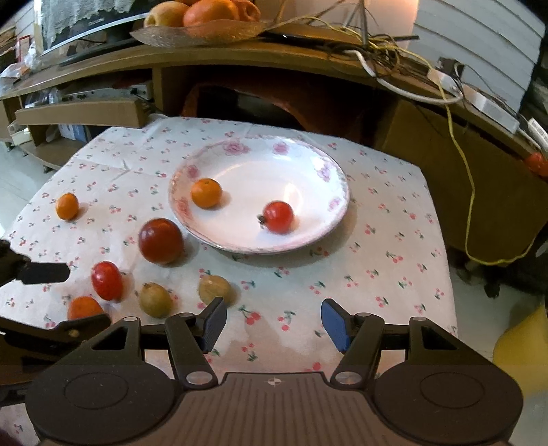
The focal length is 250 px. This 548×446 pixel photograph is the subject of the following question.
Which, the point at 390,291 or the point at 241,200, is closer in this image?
the point at 390,291

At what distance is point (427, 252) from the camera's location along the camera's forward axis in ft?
0.791

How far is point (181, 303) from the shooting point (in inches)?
7.67

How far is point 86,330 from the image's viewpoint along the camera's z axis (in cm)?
13.1

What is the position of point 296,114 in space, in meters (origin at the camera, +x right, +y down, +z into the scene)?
(0.034, -0.210, 0.382)

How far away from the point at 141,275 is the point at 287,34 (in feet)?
1.453

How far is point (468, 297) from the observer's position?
523 mm

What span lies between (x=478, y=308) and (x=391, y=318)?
1.813ft

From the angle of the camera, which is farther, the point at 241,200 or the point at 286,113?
the point at 286,113

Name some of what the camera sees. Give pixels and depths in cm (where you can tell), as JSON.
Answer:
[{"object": "yellow cord", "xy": [472, 192]}, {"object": "white flowered plate", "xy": [236, 147], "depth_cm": 29.6}, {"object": "bright red tomato", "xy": [107, 281], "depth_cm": 17.7}, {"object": "small orange", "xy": [67, 205], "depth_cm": 22.3}, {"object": "curved wooden shelf", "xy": [308, 61], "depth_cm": 28.4}, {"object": "small tomato", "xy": [278, 216], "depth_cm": 22.3}]

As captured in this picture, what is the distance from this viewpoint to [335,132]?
17.10 inches

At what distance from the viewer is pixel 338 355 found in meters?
0.174

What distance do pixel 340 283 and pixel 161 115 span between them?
412mm

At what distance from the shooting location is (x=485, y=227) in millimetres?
369

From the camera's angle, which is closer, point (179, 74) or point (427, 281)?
point (427, 281)

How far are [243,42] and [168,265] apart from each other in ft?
1.179

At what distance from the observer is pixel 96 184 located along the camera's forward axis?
276 millimetres

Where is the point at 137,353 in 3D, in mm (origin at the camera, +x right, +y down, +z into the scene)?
(-40, 32, 60)
